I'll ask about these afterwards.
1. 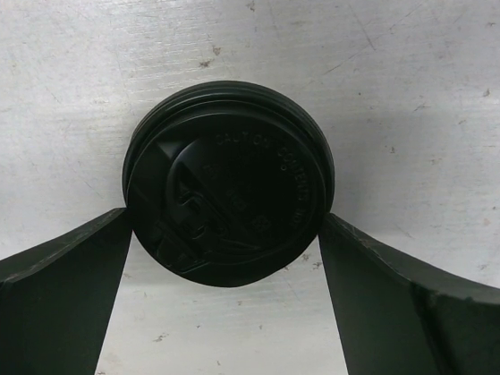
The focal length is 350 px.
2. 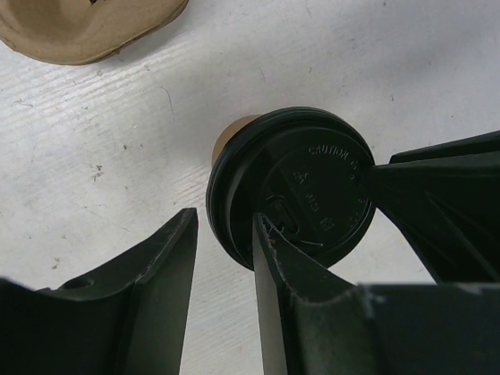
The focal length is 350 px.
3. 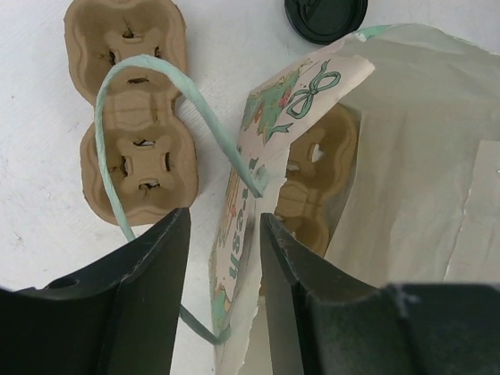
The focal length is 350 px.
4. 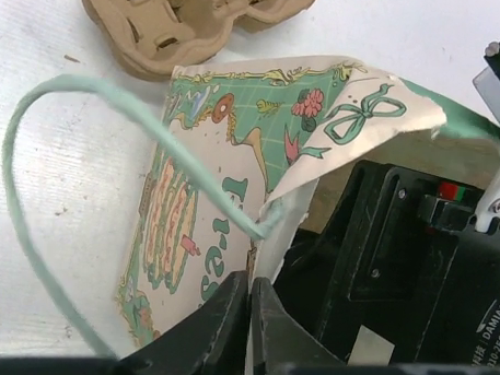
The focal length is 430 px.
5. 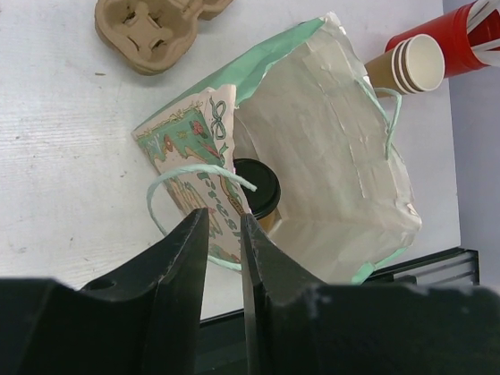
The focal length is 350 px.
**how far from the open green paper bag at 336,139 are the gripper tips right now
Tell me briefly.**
Roughly 0.237 m.

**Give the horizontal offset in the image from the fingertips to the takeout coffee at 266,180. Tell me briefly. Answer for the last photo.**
Roughly 0.039 m to the right.

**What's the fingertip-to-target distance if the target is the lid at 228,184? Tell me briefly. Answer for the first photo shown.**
Around 0.024 m, I'd say.

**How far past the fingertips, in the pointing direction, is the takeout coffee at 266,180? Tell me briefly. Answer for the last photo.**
About 0.185 m, forward only.

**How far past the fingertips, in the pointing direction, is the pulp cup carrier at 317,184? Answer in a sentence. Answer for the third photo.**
I'd say 0.155 m.

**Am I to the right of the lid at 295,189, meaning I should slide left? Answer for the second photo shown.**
no

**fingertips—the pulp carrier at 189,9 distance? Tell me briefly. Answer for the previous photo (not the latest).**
About 0.311 m from the pulp carrier at 189,9.

